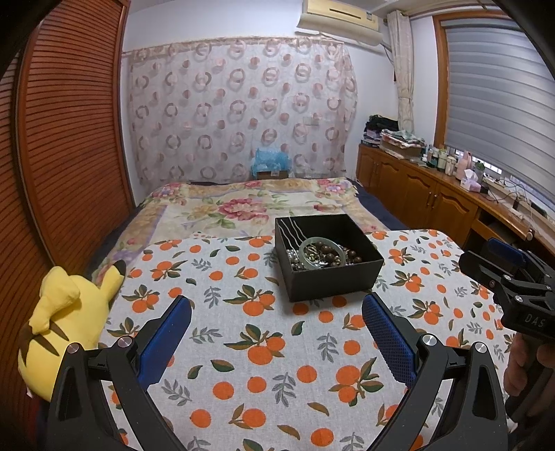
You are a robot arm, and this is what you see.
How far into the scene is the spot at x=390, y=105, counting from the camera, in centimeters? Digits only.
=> 182.7
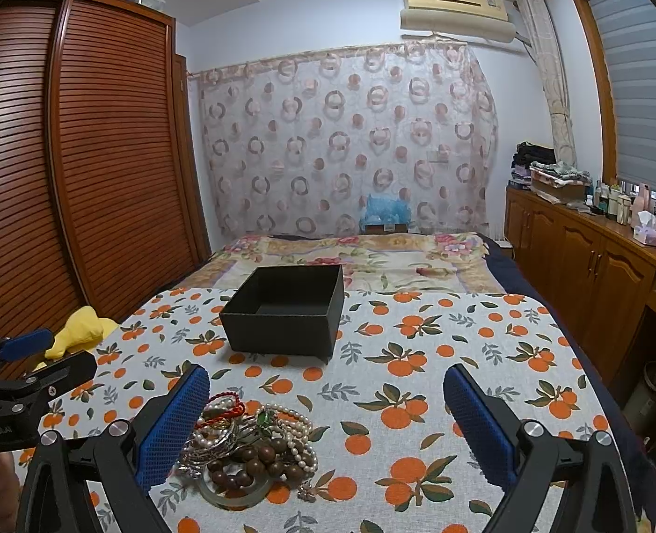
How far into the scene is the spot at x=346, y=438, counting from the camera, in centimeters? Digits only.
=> 21.2
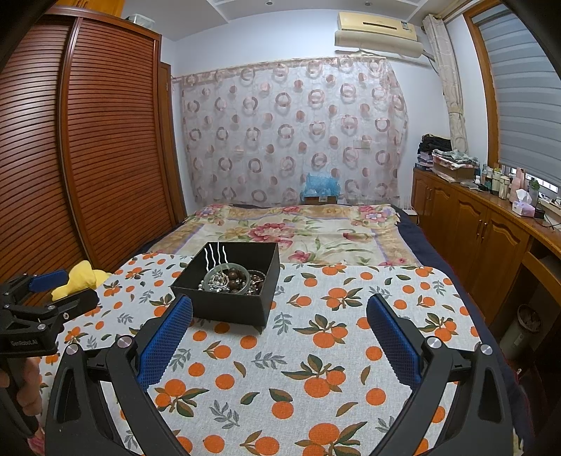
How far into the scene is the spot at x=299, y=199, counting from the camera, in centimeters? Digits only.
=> 218.6
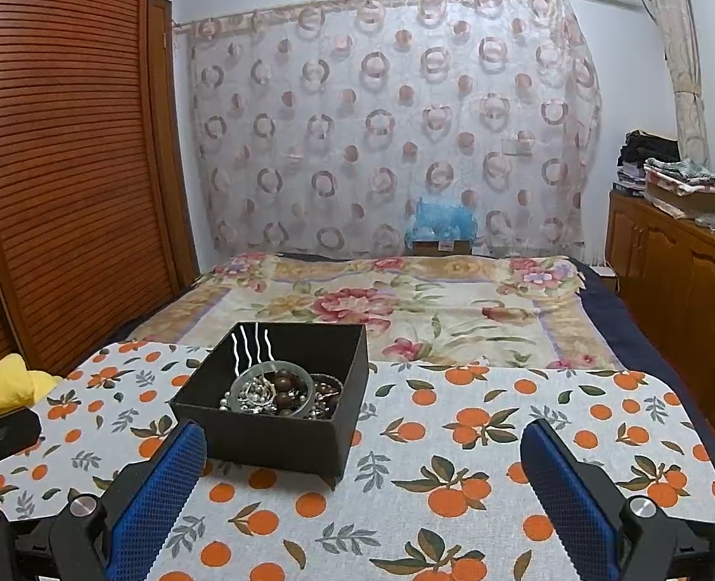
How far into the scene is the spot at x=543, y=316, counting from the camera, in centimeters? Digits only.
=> 103.6
